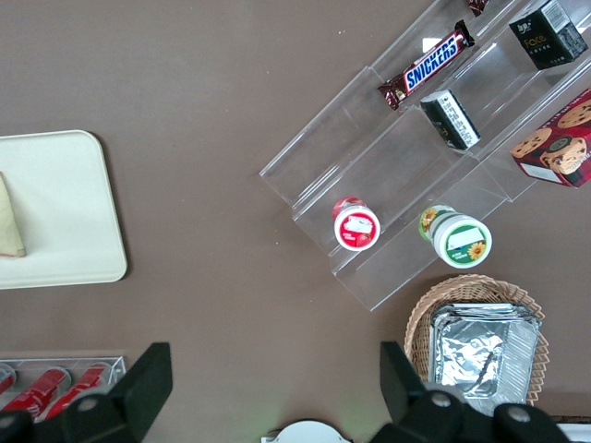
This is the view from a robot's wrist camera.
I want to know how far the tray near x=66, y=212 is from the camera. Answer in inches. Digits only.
24.3

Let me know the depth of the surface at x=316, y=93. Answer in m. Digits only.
0.556

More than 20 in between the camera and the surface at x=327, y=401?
Yes.

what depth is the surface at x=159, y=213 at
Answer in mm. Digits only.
613

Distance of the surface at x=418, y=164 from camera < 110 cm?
Yes.

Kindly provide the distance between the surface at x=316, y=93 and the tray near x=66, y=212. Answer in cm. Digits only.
45.7

